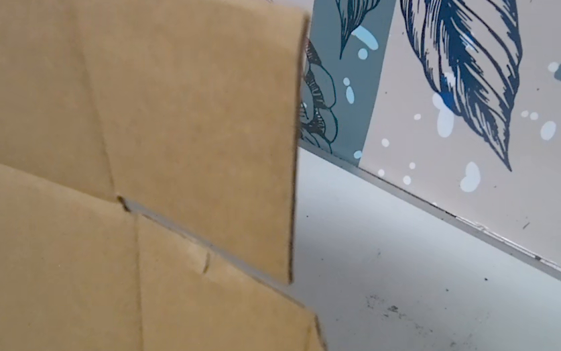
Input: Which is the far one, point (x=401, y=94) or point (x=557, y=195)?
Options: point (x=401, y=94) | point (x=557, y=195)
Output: point (x=401, y=94)
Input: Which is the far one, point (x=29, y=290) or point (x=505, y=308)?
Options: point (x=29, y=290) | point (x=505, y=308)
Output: point (x=505, y=308)
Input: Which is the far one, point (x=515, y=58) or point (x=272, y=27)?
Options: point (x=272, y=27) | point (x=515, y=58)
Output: point (x=515, y=58)
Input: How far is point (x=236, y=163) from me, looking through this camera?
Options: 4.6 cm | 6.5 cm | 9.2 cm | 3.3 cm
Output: 9.2 cm
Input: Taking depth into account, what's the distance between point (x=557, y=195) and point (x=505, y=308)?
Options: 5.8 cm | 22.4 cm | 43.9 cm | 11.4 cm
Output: 11.4 cm
